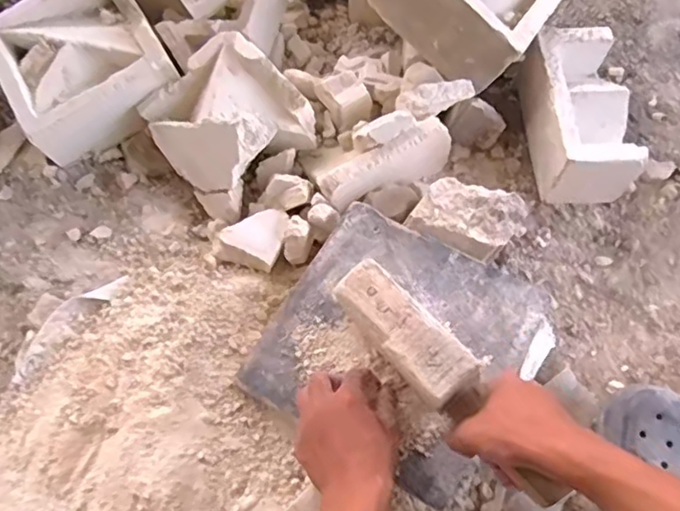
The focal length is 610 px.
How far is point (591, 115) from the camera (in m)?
0.727
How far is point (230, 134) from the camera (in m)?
0.721
